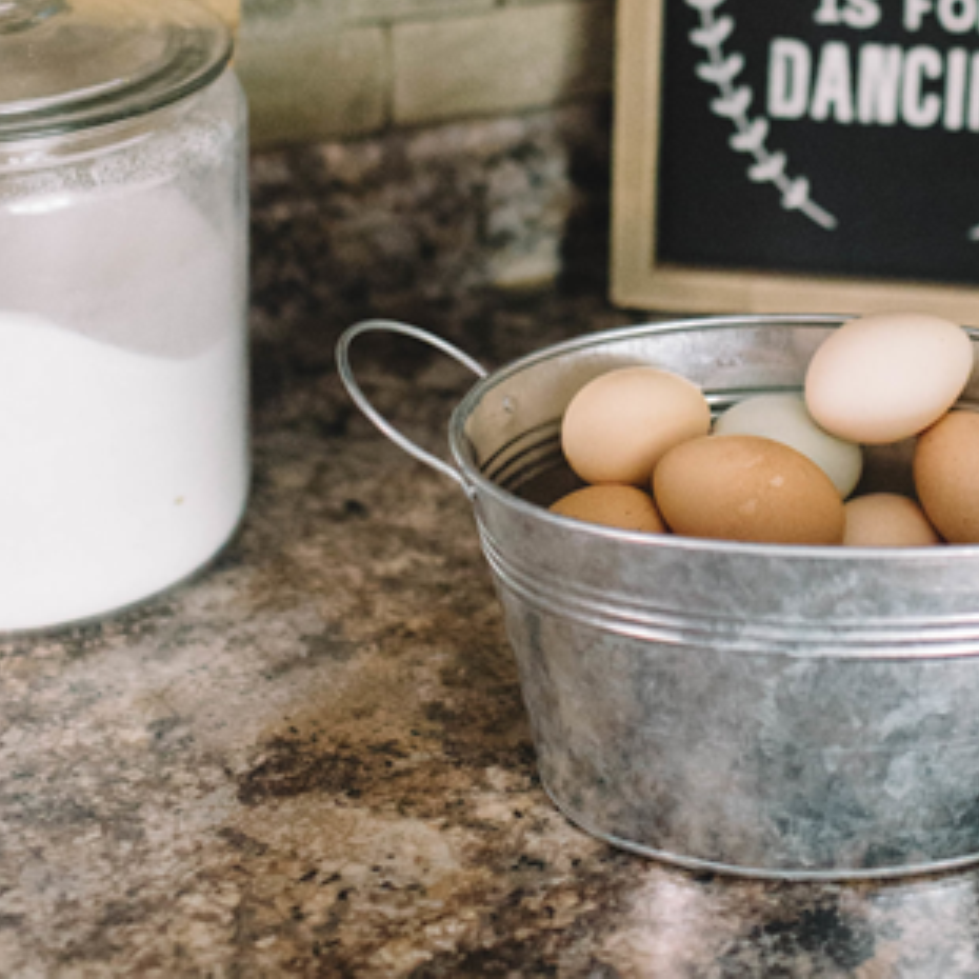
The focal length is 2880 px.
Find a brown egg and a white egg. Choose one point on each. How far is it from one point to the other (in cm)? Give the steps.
Brown egg: pixel (746, 491), depth ≈ 84.8 cm
White egg: pixel (888, 377), depth ≈ 89.2 cm
Offset in the image plane ≈ 5.5 cm
Depth offset = 89.2 − 84.8 = 4.4 cm
Total distance = √(offset in the image plane² + depth offset²) = √(5.5² + 4.4²) = 7.0 cm
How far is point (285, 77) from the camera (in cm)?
115.3
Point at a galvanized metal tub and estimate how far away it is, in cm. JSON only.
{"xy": [822, 630], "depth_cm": 79.9}
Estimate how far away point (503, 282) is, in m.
1.236
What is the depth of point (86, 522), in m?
0.952
